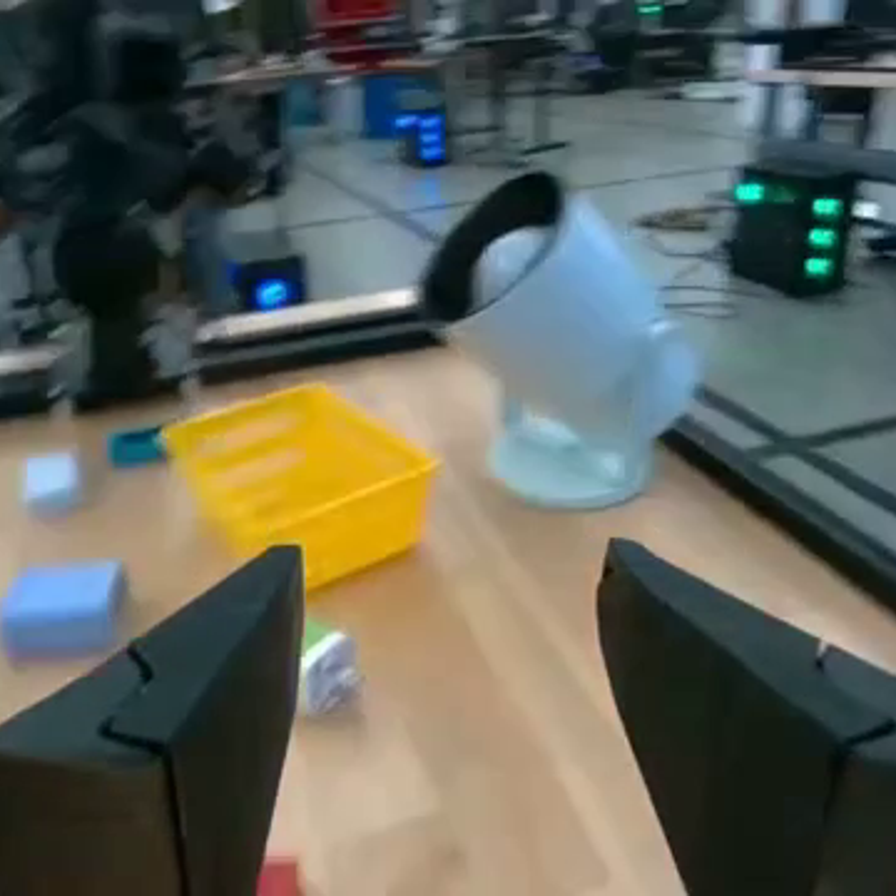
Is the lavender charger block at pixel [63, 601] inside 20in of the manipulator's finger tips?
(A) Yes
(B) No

(A) Yes

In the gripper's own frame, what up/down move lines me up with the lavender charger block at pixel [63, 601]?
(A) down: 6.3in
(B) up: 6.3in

(A) down: 6.3in

